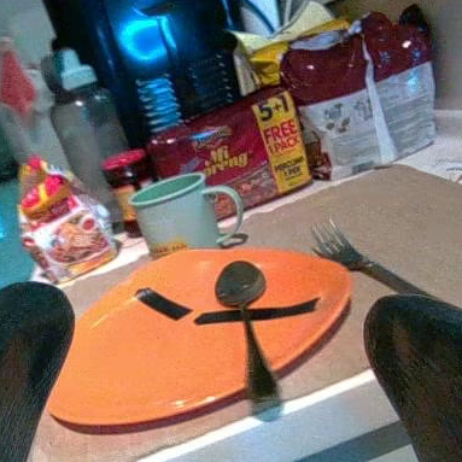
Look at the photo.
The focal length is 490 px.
If the picture were rotated 90 degrees to the right, would the fork located at (351, 256) sit above or below the green mug located at (179, 214)? Answer in JSON.

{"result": "below"}

Suppose you trimmed away the left half of the picture. Would most of the fork located at (351, 256) remain? Answer in JSON.

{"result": "yes"}

